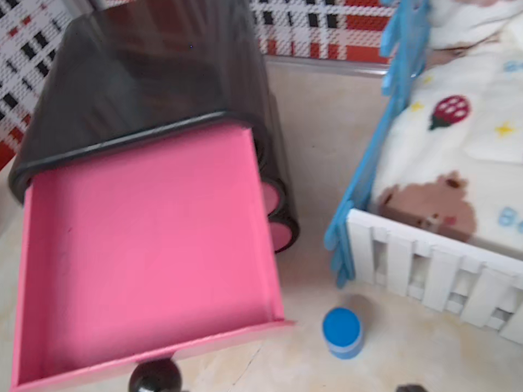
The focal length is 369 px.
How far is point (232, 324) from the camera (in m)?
0.245
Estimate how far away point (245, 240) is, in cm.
26.5
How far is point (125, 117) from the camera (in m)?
0.262
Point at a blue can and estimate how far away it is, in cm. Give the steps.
Location: (342, 332)
Edge pixels: (322, 333), (364, 333)
Size in the image = 364 - 322 = 42 px
Physical size: about 3.3 cm
Depth = focal length * physical size / size in the image = 369 * 3.3 / 42 = 29.0 cm
